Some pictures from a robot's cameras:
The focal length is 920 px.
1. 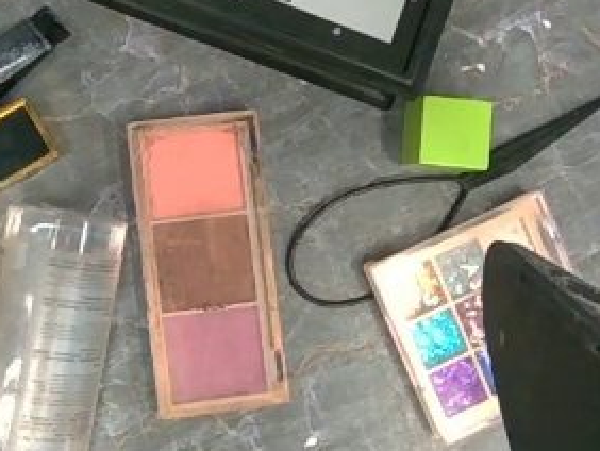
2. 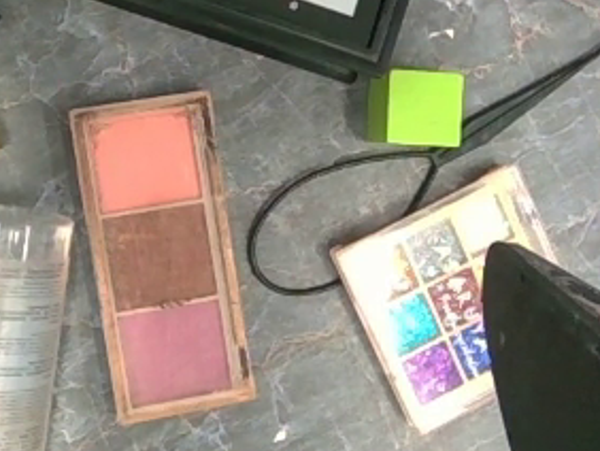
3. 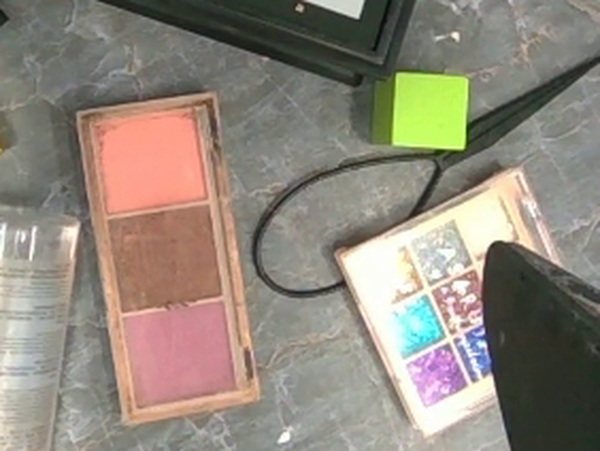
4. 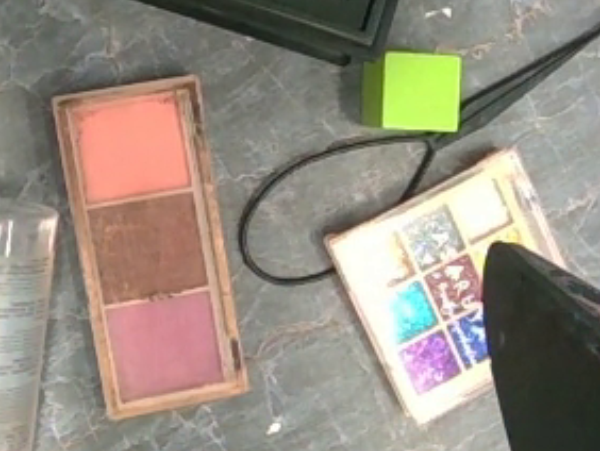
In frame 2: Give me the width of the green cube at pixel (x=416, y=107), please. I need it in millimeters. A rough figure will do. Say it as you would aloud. Thirty-two millimetres
